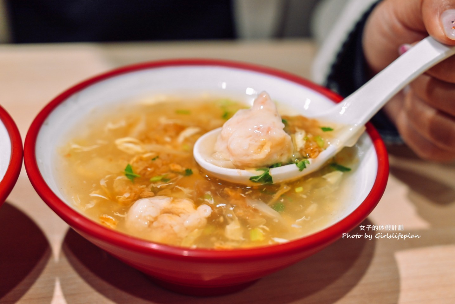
The length of the shrimp at [166, 218] is about 0.04 m.
The camera's distance to the shrimp at [166, 218] comes out to 0.25 m.
